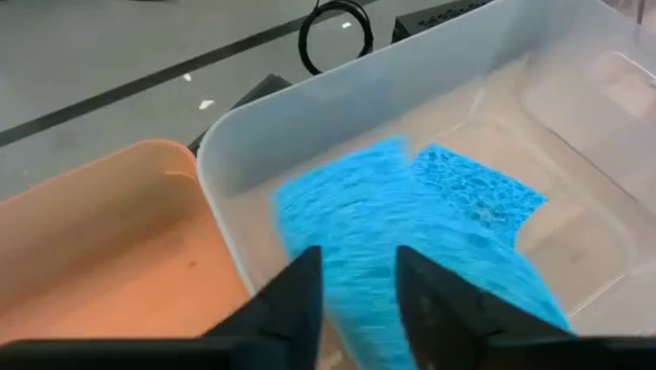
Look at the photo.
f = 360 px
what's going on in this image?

A dark two-fingered gripper is over a clear plastic bin holding blue sponge-like pieces, with an orange bin next to it.

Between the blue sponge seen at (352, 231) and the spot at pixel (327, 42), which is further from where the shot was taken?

The spot at pixel (327, 42) is farther.

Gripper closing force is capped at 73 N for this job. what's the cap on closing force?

The closing force is capped at 73 N.

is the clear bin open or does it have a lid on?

open, no lid on

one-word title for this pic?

Sponges

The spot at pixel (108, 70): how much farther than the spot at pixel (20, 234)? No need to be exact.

About 1.33 m.

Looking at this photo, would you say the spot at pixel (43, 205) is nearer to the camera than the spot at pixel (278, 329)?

no

